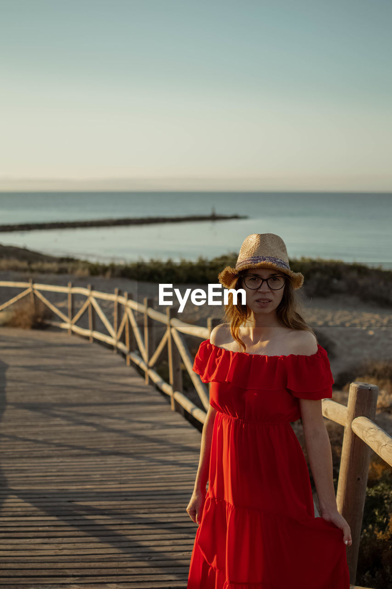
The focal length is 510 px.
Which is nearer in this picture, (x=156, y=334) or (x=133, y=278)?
(x=156, y=334)

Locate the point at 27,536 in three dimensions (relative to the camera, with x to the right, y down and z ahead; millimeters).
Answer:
(-1054, 1509, 3213)

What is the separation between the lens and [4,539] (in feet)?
10.4

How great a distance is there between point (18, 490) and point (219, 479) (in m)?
2.47

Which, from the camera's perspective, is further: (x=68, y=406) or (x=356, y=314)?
(x=356, y=314)

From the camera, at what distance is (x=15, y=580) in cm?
275

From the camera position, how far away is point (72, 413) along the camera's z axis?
5781 millimetres

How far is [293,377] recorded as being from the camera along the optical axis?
1.82 meters

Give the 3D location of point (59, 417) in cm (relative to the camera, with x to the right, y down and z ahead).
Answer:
(-151, 135, 565)

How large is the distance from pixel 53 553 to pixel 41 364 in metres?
5.41

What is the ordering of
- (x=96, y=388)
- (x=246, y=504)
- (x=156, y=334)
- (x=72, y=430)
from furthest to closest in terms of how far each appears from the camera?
(x=156, y=334), (x=96, y=388), (x=72, y=430), (x=246, y=504)

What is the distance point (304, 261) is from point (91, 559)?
2283 centimetres

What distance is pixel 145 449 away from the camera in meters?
4.77

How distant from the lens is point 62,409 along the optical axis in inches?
234

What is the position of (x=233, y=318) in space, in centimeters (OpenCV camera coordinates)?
(15, 10, 207)

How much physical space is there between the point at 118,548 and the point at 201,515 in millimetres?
1145

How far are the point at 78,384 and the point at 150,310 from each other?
4.74ft

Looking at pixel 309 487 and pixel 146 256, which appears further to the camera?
pixel 146 256

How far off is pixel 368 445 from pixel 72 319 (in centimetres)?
973

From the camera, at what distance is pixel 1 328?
1208cm

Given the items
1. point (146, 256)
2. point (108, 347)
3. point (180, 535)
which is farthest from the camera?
point (146, 256)

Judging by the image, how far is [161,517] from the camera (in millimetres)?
3498

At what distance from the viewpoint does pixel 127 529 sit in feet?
10.9
